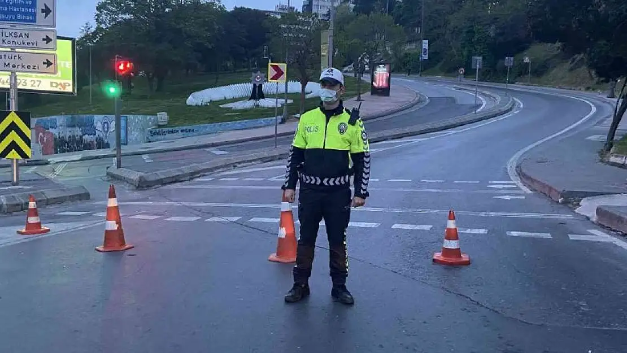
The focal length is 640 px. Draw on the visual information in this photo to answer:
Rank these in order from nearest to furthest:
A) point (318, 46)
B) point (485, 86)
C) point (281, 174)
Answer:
point (281, 174)
point (318, 46)
point (485, 86)

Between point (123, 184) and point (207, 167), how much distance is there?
263cm

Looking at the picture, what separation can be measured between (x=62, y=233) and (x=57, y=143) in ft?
131

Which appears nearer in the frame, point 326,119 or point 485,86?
point 326,119

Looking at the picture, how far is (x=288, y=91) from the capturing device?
61.2 m

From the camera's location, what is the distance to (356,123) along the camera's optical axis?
5.66 m

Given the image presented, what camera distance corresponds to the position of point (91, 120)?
47094mm

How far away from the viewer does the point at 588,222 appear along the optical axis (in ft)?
34.0

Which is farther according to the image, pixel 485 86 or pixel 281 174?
pixel 485 86

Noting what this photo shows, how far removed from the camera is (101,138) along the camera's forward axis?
46188 millimetres

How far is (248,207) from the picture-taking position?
1234cm

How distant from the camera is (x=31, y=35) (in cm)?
1409

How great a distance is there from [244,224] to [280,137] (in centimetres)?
2217

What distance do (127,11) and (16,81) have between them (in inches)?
2432

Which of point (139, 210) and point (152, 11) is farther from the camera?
point (152, 11)

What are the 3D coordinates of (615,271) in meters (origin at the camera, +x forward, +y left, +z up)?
(7.04, -3.30, -1.04)

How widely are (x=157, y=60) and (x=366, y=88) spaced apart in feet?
89.5

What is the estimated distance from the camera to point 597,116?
36.7 m

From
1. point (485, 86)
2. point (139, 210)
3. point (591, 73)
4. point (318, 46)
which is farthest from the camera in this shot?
point (485, 86)

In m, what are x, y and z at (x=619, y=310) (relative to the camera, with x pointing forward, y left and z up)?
(5.67, -2.70, -1.18)

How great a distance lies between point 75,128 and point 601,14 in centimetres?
4050

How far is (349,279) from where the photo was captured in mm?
6703

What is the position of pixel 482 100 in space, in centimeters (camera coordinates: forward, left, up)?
(4925, -1296, 580)
